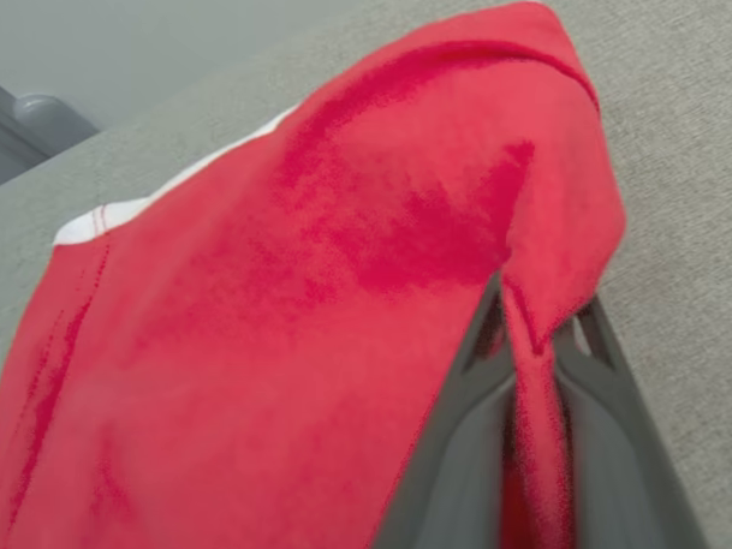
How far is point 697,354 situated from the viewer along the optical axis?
0.485 ft

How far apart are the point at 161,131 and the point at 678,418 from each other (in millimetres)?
233

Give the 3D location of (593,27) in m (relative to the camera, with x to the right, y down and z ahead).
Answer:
(0.087, -0.097, 0.212)

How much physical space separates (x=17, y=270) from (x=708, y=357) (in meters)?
0.249

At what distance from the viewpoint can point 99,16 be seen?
1.723 feet

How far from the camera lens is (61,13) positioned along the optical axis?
20.43 inches

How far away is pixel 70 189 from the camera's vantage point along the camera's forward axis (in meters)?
0.276

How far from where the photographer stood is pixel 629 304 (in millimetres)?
161

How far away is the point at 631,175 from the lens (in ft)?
0.583

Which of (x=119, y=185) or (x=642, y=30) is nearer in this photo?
(x=642, y=30)

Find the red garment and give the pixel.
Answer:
[325, 284]

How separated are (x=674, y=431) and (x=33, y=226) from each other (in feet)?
0.827

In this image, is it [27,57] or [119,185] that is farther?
[27,57]

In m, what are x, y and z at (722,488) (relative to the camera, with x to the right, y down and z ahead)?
(0.087, 0.054, 0.133)

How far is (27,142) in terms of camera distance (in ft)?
2.005

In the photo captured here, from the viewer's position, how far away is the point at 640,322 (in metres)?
0.157

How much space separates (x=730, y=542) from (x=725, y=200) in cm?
9.7
